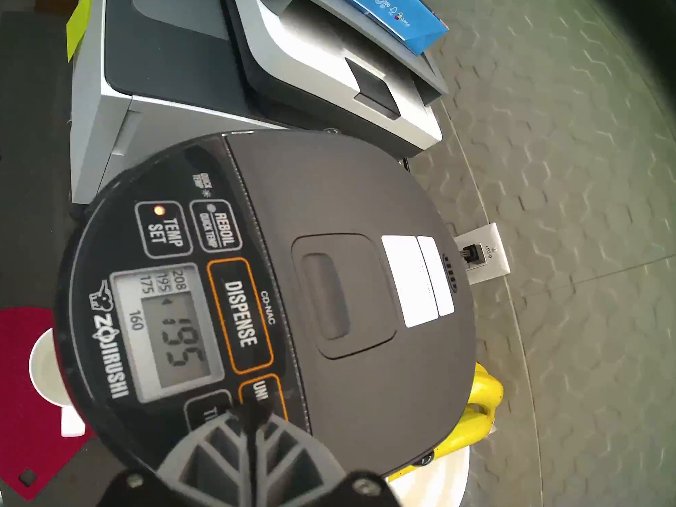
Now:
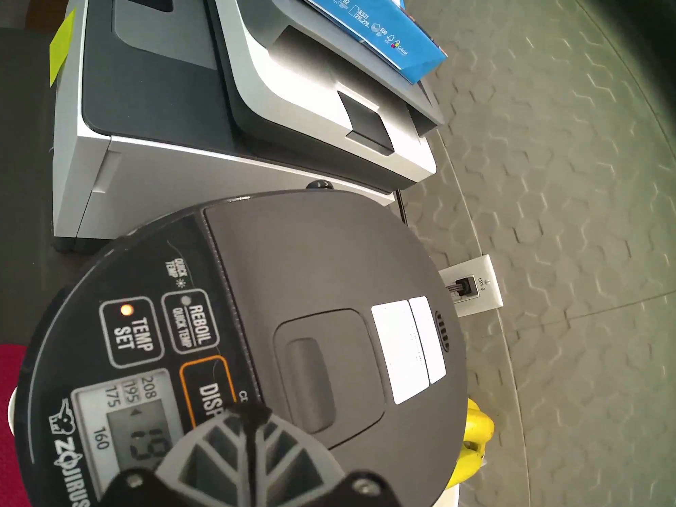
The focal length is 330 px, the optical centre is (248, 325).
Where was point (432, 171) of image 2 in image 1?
[438, 138]
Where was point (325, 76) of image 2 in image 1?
[333, 45]
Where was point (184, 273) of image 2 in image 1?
[209, 185]
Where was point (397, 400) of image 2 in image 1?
[408, 324]
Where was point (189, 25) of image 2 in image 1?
[202, 0]
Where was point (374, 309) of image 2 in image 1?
[384, 239]
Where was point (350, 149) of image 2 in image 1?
[357, 111]
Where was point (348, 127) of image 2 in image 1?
[356, 89]
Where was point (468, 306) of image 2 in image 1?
[476, 274]
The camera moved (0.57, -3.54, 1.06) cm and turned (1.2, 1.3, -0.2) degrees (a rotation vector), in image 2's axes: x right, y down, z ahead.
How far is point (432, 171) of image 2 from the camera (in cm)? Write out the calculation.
Same point in image 1: (438, 138)
Lens distortion: too large to triangulate
Depth by eye ≈ 36.3 cm
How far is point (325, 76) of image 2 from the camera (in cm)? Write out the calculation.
Same point in image 1: (333, 45)
Lens distortion: too large to triangulate
Depth by eye ≈ 26.6 cm
